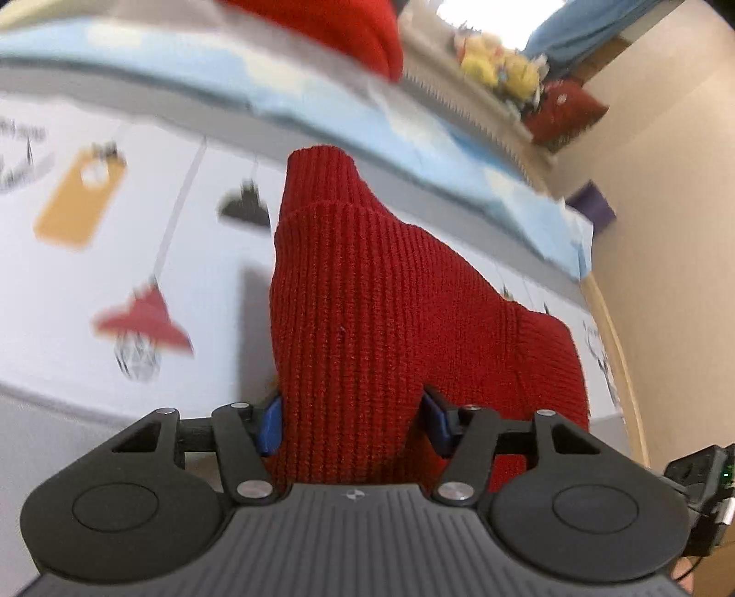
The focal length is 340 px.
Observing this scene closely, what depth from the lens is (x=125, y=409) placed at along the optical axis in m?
0.198

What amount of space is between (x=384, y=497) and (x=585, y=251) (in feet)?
3.711

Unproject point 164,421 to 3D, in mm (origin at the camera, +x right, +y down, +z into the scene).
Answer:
(-54, 32, 81)

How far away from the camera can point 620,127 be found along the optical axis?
107.1cm

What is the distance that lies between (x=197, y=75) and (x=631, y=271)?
5.180ft

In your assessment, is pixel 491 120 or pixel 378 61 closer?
pixel 378 61

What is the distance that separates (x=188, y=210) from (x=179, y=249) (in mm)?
53

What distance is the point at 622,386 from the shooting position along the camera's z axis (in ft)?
2.473

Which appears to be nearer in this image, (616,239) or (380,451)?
(380,451)

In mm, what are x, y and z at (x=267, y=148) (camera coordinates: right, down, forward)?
(-126, -222, 431)

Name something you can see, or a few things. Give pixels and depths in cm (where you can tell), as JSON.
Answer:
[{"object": "dark red ribbed knit garment", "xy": [368, 312]}, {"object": "light blue cloth", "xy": [322, 92], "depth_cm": 56.6}, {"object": "red cushion", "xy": [565, 115], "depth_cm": 107.6}, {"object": "white printed sheet", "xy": [92, 276], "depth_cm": 22.2}]

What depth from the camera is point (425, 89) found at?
1051mm

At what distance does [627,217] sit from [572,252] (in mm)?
606

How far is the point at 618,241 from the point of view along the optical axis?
115.8 centimetres

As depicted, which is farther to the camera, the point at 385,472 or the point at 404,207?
the point at 404,207

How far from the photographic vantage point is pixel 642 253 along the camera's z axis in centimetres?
105.5

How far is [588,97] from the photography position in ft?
3.327

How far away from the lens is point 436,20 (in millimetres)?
1271
